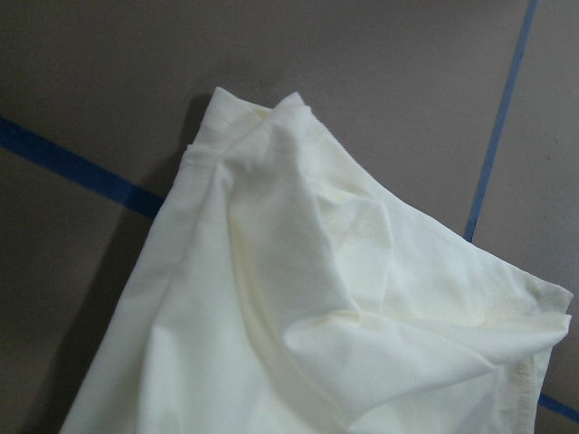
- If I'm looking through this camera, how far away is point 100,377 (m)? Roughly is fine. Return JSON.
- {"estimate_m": 0.16}
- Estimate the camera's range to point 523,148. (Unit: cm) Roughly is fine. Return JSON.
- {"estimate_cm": 32}
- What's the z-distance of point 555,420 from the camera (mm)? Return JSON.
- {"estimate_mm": 344}
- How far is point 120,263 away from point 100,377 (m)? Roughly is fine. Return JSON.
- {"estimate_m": 0.04}
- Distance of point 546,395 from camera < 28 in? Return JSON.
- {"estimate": true}
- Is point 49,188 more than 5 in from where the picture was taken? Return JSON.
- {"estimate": true}
